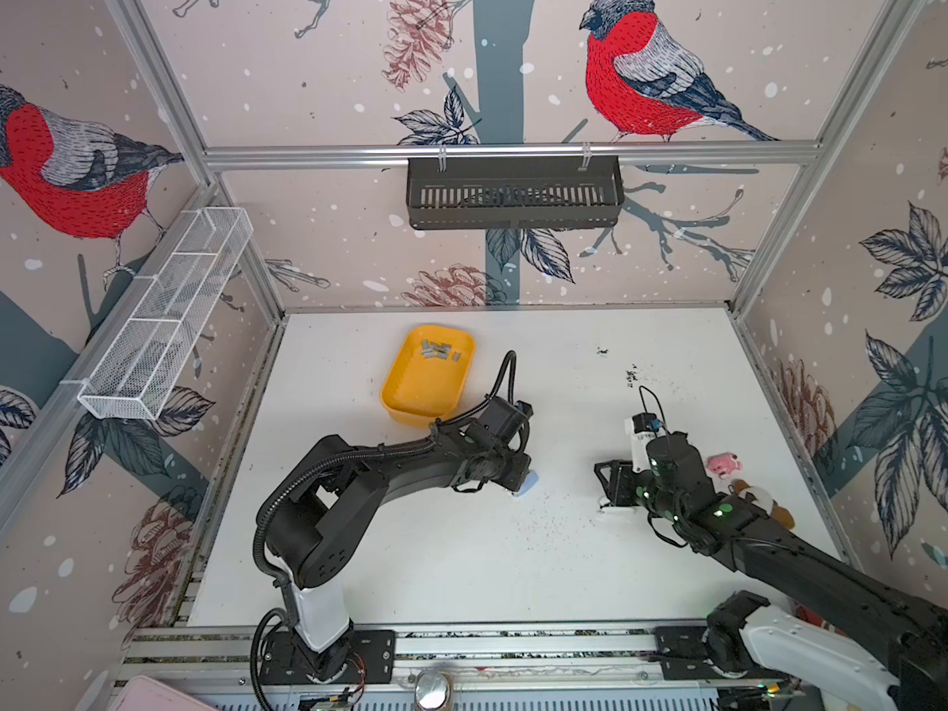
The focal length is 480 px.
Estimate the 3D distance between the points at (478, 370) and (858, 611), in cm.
78.5
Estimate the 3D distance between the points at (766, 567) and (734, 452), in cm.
45.3
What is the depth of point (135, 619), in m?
0.78
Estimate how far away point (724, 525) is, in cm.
60.3
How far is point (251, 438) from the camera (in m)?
1.01
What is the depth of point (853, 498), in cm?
89.1
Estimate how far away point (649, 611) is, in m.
0.80
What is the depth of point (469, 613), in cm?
79.0
